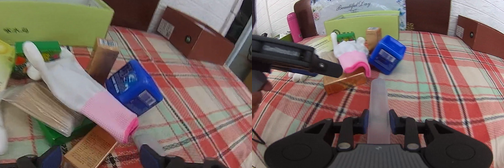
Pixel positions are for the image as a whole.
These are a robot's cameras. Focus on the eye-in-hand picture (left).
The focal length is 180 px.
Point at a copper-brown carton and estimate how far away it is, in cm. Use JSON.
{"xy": [90, 155], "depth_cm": 16.5}
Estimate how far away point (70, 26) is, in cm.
30.6
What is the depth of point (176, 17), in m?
0.499
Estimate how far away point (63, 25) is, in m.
0.299
